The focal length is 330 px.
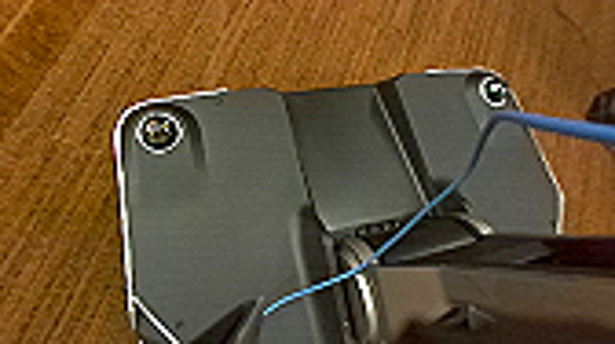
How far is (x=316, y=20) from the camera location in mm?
858

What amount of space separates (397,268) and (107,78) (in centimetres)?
69.9

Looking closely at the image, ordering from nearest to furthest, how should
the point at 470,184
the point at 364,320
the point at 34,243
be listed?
the point at 364,320 → the point at 470,184 → the point at 34,243

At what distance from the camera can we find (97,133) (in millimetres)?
674

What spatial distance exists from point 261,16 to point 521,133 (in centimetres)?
62.7

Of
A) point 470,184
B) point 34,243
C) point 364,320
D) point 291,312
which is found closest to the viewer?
point 364,320

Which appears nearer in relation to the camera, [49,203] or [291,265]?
[291,265]

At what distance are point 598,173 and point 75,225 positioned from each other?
4.617 ft

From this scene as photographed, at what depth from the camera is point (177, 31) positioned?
757mm

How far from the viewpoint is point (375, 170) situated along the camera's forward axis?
518 millimetres

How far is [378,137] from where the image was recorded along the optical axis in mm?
538

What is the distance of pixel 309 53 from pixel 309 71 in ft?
0.160

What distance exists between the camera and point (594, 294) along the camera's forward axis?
0.507ft

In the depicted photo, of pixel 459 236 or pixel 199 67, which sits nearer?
pixel 459 236

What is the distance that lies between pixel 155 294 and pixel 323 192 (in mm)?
250

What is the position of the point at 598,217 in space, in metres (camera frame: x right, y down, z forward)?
(0.874, 0.137, 0.995)

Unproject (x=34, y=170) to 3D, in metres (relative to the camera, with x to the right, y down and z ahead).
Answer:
(-0.520, -0.004, 0.632)

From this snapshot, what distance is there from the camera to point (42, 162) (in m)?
0.637

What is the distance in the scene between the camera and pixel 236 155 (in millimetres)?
448

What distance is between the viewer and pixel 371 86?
1.884 feet

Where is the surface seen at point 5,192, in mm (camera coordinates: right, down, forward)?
(-555, 37, 609)

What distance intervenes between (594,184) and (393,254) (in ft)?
3.397
